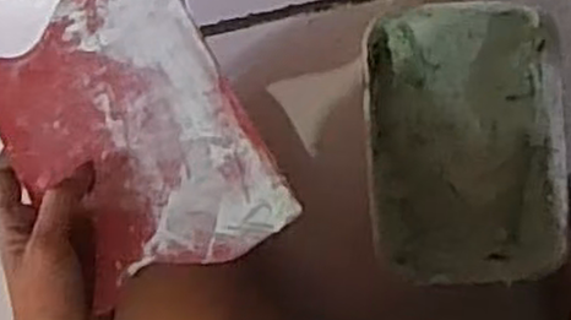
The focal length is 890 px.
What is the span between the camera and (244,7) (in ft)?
2.308

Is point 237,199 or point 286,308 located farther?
point 286,308

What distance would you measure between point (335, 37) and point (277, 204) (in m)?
0.240

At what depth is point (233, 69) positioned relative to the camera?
0.706 m

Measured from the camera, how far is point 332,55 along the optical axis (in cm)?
71.6

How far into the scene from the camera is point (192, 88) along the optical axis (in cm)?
54.1

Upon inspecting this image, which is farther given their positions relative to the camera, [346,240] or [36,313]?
[346,240]

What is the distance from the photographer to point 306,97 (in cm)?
71.7

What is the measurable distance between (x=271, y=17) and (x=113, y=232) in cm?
24.1

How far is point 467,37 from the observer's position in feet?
2.198

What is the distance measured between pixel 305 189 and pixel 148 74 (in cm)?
20.7

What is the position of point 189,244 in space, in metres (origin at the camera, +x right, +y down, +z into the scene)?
(-0.056, 0.049, 0.531)

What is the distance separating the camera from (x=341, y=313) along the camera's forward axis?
28.73 inches

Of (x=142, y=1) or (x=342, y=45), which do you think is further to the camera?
(x=342, y=45)

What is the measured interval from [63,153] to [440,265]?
0.970ft

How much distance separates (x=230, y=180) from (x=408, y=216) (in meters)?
0.209

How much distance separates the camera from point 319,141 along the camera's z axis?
0.718 metres

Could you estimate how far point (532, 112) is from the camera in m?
0.673

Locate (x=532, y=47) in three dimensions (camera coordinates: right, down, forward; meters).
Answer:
(0.181, -0.082, 0.642)

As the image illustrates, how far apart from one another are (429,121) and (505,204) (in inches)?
3.37

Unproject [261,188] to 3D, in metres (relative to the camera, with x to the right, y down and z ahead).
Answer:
(-0.014, 0.016, 0.519)
